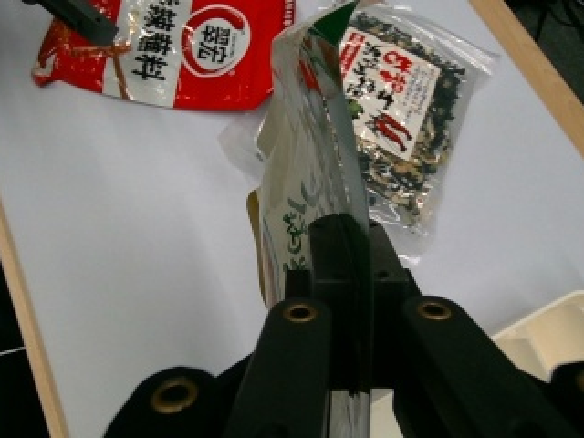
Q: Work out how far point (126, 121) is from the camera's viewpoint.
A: approx. 335 mm
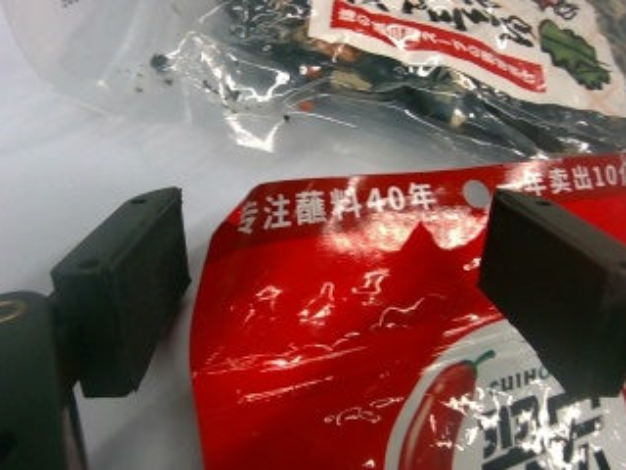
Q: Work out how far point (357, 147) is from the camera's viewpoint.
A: approx. 122 mm
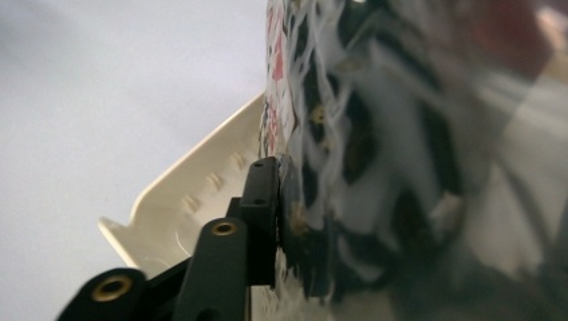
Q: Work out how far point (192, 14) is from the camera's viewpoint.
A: approx. 351 mm
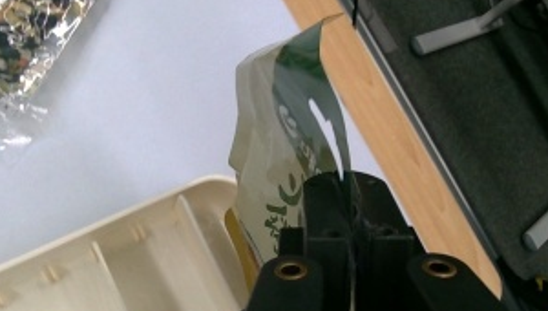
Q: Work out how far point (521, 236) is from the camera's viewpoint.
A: approx. 1297 mm
